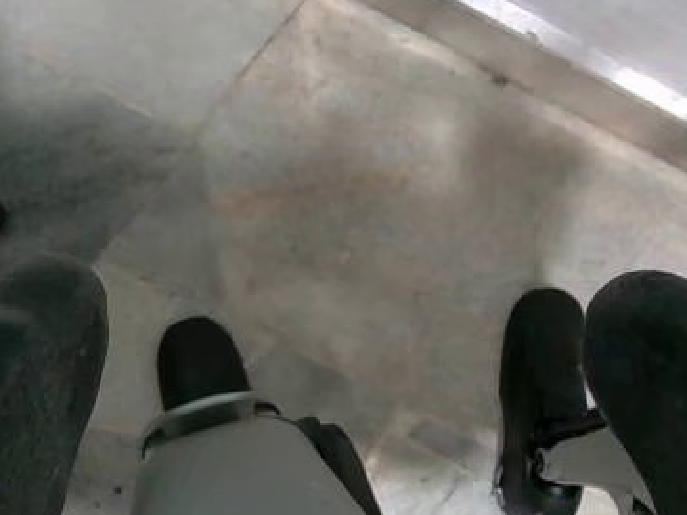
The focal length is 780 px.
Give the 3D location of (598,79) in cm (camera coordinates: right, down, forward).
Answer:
(20.4, -14.3, 63.1)

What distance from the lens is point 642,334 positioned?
0.09m

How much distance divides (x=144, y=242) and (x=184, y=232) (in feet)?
0.11

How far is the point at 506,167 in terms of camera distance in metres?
0.64

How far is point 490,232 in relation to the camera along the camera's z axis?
639mm

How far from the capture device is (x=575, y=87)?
0.64 m

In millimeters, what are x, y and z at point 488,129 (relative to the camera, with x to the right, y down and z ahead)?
(118, -105, 638)

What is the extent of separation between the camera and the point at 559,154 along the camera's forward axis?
0.65 metres

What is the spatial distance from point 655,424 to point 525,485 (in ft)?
1.63

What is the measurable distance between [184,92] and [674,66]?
37.6 cm

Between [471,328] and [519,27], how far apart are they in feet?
0.78

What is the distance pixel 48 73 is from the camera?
596mm

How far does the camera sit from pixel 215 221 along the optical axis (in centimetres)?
60.9

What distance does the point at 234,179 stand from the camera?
0.61 m

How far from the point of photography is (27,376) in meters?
0.07

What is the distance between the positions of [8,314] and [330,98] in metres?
0.56

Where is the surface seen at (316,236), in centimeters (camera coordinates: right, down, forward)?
(-2.1, -1.7, 62.0)

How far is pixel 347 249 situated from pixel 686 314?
0.54 metres
